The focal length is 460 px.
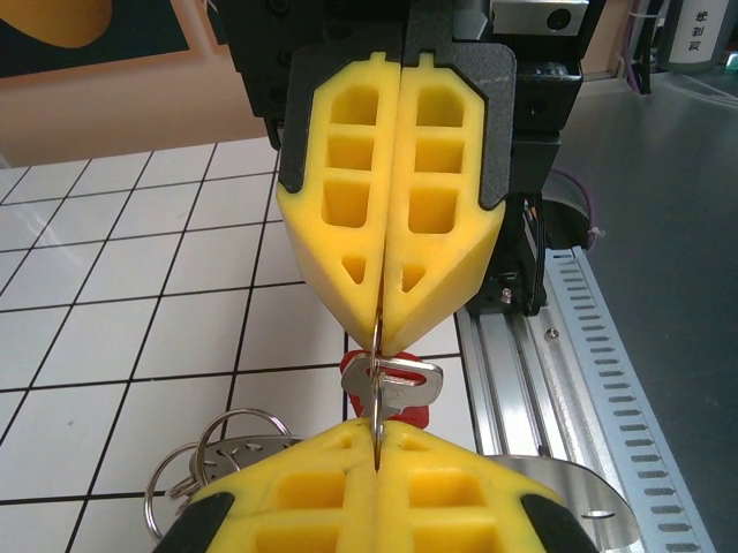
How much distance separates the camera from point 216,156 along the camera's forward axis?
64.6 cm

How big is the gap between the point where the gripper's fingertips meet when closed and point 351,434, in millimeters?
12

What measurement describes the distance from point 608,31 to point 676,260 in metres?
0.378

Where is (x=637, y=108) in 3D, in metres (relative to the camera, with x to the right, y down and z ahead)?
(0.352, -0.222, 0.588)

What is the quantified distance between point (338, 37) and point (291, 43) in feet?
0.052

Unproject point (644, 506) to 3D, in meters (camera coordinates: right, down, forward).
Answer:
(0.181, 0.149, 0.295)

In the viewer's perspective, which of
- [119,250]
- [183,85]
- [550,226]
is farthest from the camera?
[183,85]

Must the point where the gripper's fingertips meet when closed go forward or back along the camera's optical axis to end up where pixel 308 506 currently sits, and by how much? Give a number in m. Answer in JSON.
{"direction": "back", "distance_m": 0.020}

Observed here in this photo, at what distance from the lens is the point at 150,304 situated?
0.471 metres

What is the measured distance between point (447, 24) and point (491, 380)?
308 mm

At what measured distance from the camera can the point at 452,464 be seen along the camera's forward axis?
0.072m

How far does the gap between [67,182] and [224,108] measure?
0.819 feet

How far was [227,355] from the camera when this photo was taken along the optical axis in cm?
41.7

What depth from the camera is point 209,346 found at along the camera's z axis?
0.427 meters

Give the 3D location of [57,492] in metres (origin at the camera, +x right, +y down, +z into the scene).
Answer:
(-0.242, 0.167, 0.352)

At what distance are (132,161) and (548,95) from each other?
676 mm

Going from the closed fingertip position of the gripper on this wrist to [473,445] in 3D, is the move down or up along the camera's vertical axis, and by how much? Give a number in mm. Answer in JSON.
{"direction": "down", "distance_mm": 89}

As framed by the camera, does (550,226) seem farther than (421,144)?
Yes

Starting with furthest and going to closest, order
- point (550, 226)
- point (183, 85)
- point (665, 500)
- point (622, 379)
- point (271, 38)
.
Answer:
1. point (183, 85)
2. point (550, 226)
3. point (622, 379)
4. point (665, 500)
5. point (271, 38)

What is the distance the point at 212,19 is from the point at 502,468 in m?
0.697

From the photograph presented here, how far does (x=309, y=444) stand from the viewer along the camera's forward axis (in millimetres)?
80

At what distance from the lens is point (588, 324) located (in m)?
0.389

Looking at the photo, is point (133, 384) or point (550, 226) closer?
point (133, 384)

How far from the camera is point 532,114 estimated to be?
14.0 cm

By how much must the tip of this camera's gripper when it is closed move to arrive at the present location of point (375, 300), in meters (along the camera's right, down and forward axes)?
(0.000, -0.030, 0.002)

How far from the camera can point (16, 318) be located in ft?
1.588
